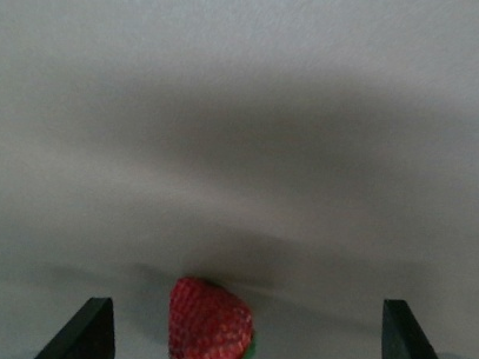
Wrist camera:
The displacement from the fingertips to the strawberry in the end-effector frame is 0.6 inches left, 0.2 inches down and 0.1 inches forward.
